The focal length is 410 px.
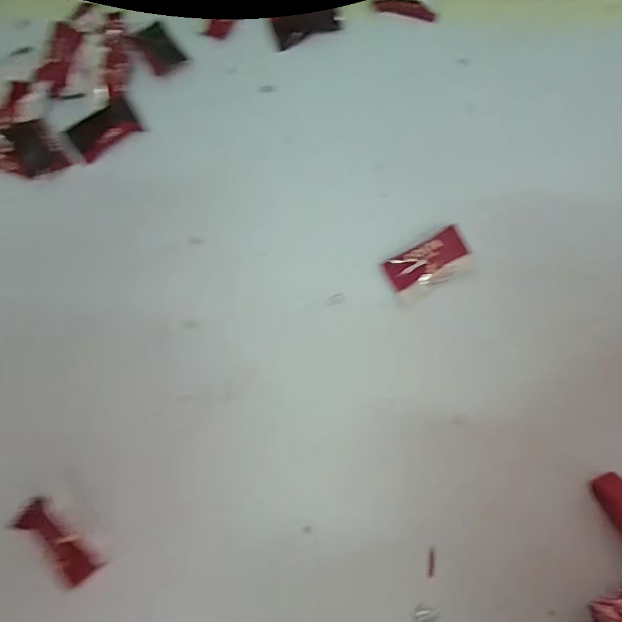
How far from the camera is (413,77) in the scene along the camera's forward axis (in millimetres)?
371

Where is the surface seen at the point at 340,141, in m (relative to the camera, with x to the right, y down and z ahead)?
(0.026, -0.150, 0.360)

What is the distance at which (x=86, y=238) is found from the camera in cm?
32.5

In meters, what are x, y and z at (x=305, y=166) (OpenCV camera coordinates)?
(-0.005, -0.125, 0.351)

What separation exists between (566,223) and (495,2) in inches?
9.45

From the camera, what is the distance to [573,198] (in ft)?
1.045

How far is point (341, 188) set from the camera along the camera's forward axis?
13.60 inches

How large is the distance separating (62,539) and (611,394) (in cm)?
37.6

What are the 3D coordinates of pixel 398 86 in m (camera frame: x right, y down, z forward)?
(0.080, -0.204, 0.371)

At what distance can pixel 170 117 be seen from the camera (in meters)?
0.363

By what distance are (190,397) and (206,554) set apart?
0.341ft

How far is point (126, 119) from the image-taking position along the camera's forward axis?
363mm

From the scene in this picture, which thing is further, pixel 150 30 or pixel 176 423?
pixel 150 30

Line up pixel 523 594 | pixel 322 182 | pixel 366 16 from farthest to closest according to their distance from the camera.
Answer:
pixel 366 16 → pixel 322 182 → pixel 523 594

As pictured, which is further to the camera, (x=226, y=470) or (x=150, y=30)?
(x=150, y=30)

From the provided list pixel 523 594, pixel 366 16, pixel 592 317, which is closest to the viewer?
pixel 523 594

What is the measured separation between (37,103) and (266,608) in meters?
0.445

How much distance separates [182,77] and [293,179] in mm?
150

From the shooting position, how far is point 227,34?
0.395 meters

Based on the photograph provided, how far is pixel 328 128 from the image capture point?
363 mm

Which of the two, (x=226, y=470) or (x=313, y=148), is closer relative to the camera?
(x=226, y=470)

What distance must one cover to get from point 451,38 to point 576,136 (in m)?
0.145

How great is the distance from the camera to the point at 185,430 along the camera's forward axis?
28.9cm
